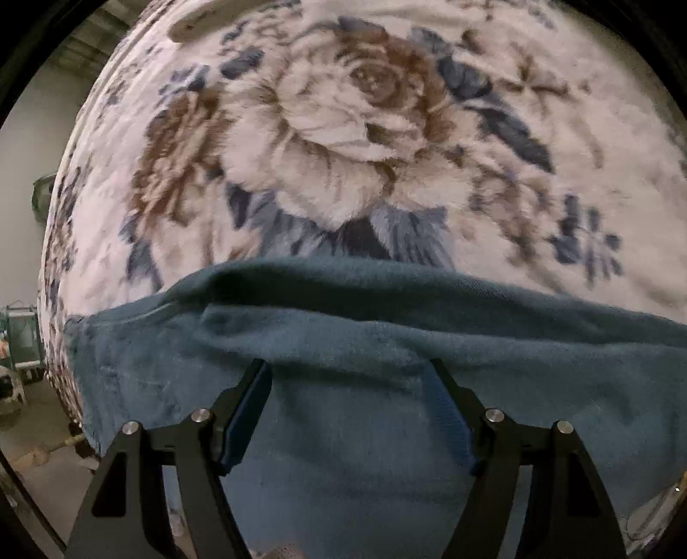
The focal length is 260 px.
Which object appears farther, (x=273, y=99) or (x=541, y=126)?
(x=273, y=99)

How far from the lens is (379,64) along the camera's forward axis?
145 mm

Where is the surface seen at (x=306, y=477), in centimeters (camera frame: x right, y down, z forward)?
(-1.9, 9.6, 11.1)

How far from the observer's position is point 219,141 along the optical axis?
18.2cm

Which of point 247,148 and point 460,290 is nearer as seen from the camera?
point 460,290

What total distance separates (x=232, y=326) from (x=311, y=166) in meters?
0.115

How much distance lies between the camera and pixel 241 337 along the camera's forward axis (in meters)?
0.135

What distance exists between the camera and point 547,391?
0.098 meters

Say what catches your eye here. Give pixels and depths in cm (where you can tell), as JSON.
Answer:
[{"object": "green cart", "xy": [22, 340]}, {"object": "fluffy floral blanket", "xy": [344, 142], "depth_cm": 15.9}, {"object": "teal-blue pants", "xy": [352, 344], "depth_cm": 12.2}]

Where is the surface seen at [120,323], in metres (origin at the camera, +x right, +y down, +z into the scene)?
(-0.180, 0.027, 0.157)

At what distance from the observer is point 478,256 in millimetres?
141

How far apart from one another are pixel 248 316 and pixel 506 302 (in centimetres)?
13.3

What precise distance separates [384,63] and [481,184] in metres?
0.119

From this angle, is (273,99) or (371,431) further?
(273,99)

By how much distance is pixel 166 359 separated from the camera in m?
0.143

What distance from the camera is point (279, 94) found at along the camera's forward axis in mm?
168

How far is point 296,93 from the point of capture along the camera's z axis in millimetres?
165

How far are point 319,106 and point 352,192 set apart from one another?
0.076 meters
